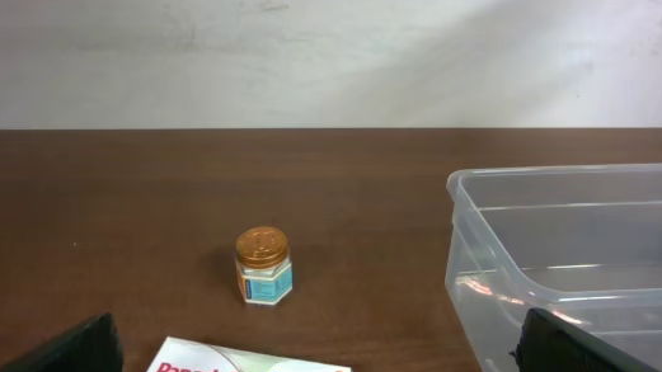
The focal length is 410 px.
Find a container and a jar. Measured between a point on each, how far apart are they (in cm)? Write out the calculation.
Container: at (592, 243), depth ≈ 35.2 cm
Jar: at (262, 244), depth ≈ 30.9 cm
Offset across the image ≈ 27.7 cm
Depth offset = 35.2 − 30.9 = 4.3 cm
Distance = √(offset across the image² + depth offset²) = √(27.7² + 4.3²) = 28.0 cm
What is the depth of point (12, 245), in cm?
38.4
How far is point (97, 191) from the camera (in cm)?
46.7
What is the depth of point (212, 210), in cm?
43.7
